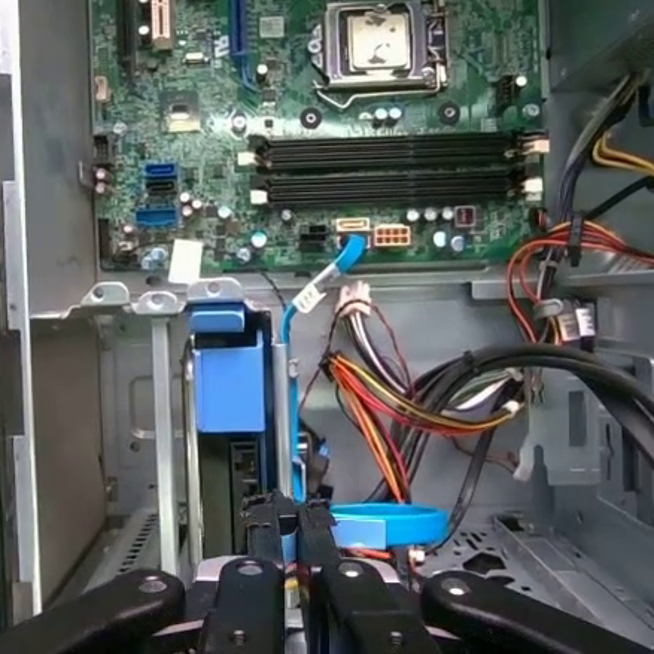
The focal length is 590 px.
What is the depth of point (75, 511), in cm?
27.6
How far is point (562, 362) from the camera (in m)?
0.251
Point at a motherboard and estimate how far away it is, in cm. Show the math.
Position in the image: (303, 94)
Opposite edges: (93, 106), (541, 106)
Span in the image = 541 − 93 = 448 px
Actual span ≈ 24.7 cm
Distance = focal length × actual span ÷ span in the image = 590 × 24.7 ÷ 448 = 32.5 cm
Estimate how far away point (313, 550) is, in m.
0.128
